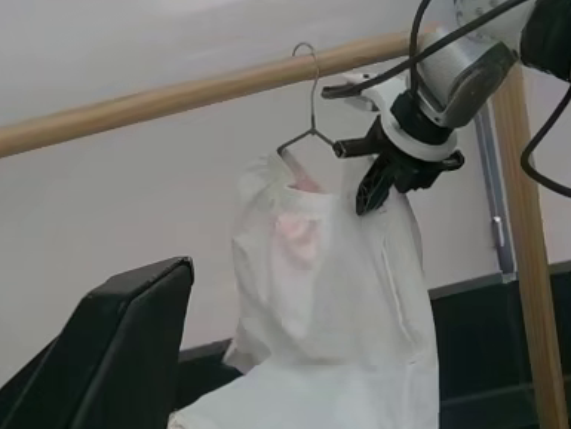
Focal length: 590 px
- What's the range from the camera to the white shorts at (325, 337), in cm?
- 59.9 centimeters
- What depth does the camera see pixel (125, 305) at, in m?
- 0.078 meters
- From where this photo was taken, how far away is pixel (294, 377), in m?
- 0.605 meters
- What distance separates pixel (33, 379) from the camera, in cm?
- 6.8 centimeters
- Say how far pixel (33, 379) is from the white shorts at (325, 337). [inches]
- 21.5 inches
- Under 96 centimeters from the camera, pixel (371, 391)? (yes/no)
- yes
